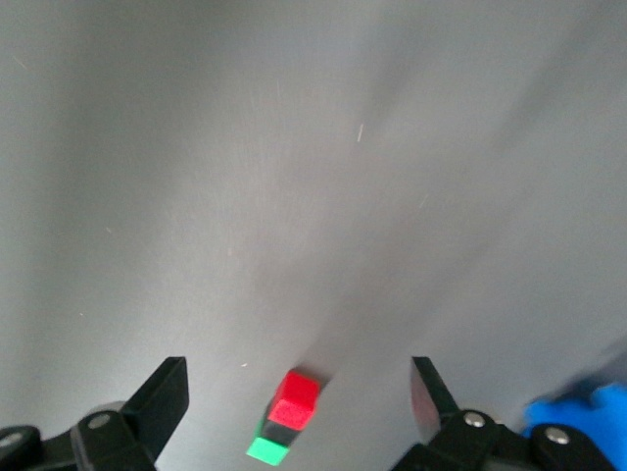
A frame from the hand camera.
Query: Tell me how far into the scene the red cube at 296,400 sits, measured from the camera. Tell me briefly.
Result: About 35.3 centimetres from the camera.
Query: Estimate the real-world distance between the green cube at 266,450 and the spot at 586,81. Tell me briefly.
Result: Approximately 41.9 centimetres.
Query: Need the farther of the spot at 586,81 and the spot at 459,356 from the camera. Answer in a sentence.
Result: It's the spot at 459,356.
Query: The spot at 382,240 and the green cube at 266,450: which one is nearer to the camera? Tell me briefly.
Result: The spot at 382,240, it seems.
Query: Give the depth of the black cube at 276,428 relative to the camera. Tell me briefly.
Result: 37.5 centimetres or so.
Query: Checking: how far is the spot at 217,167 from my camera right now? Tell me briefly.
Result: Roughly 28.2 centimetres.
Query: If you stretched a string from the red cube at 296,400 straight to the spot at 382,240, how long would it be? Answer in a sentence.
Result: I get 17.5 centimetres.
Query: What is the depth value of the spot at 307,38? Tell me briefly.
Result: Depth: 23.6 centimetres.
